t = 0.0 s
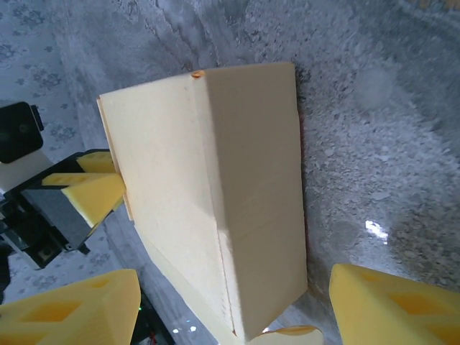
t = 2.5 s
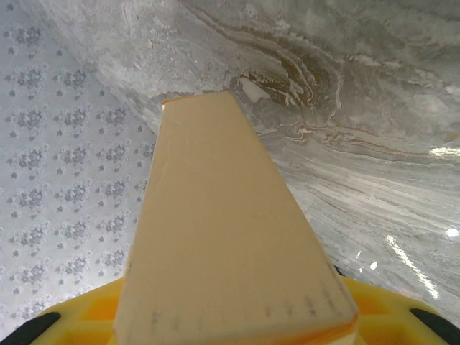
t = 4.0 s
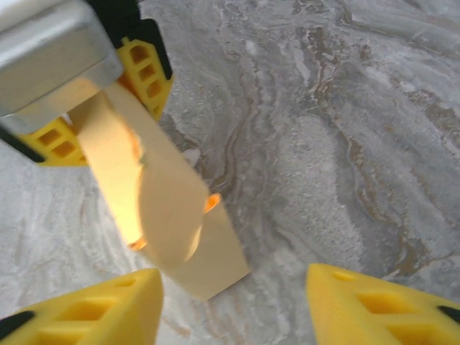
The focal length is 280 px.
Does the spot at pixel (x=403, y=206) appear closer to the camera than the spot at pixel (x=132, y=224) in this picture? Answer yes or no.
No

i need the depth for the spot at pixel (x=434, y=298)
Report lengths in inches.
2.6

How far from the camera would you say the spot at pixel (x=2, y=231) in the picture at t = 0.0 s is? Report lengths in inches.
8.4

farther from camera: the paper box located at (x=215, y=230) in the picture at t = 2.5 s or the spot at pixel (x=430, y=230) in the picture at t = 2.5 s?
spot at pixel (x=430, y=230) in the picture at t = 2.5 s

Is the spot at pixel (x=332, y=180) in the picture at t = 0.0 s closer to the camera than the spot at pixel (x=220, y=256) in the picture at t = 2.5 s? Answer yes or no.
No

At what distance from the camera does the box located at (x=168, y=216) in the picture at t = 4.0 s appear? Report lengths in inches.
5.0

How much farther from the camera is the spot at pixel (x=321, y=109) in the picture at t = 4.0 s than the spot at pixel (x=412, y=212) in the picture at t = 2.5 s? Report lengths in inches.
5.7

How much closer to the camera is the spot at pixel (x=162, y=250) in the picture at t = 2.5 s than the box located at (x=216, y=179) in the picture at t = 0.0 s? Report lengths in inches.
1.1

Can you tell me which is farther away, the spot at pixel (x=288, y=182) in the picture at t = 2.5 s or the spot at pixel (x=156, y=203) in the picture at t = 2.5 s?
spot at pixel (x=288, y=182) in the picture at t = 2.5 s

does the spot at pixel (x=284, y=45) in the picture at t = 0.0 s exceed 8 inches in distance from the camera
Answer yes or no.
No

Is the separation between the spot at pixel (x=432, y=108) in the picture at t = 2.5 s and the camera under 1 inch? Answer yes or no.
No

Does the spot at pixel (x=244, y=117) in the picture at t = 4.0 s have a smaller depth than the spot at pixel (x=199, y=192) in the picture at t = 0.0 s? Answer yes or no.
No

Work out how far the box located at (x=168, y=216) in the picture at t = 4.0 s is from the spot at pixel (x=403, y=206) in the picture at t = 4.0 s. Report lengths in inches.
7.6

